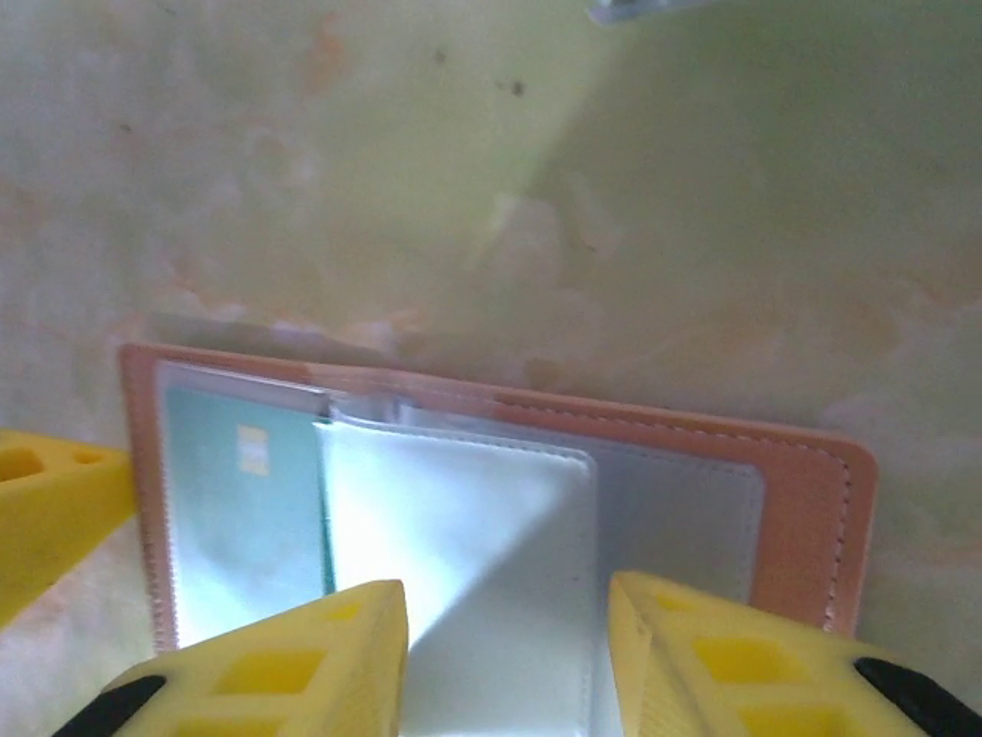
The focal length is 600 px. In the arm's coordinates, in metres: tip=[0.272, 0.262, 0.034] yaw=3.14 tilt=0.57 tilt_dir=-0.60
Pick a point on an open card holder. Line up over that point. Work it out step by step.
Open card holder: pixel (798, 492)
Where the gripper would land: (548, 562)
Gap right in the image ≈ 0.039 m
Gap up in the image ≈ 0.016 m
Image right, in the arm's axes = (cos(yaw), sin(yaw)) = (cos(3.14), sin(3.14)) = (-1.000, 0.002)
Image up, in the arm's axes = (-sin(yaw), cos(yaw)) = (-0.002, -1.000)
Move = gap right × image right + gap up × image up = 0.039 × (-1.000, 0.002) + 0.016 × (-0.002, -1.000) = (-0.039, -0.016) m
Target = tip + move = (0.272, 0.262) + (-0.039, -0.016) = (0.233, 0.246) m
Length of the move = √((-0.039)² + (-0.016)²) = 0.042 m
Lined up before the move (within 0.02 m)? 0.042 ≥ 0.02, so no
